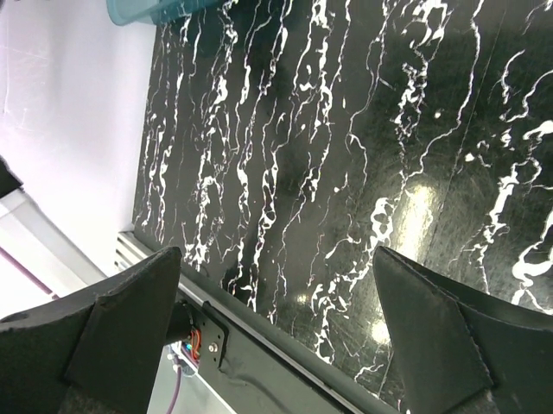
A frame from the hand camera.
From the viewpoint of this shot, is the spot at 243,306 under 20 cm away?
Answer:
no
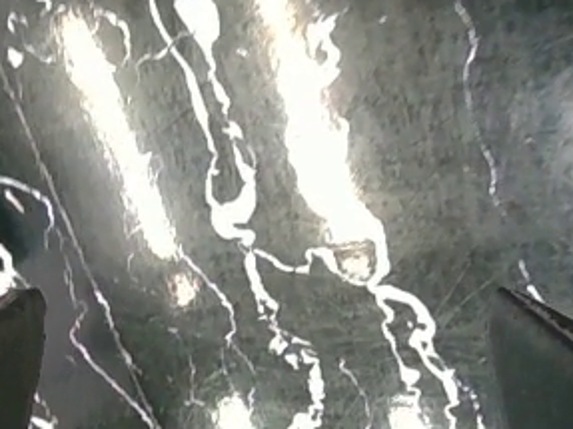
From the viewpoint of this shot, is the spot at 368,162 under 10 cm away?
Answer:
no
